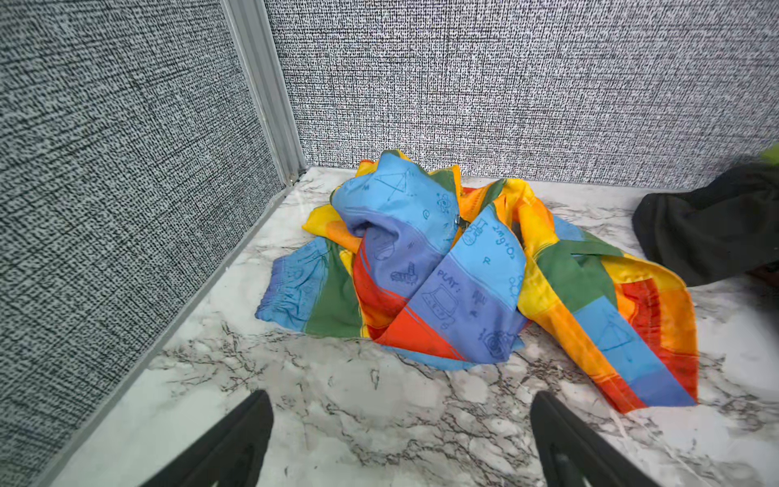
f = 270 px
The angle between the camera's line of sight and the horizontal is 42°.
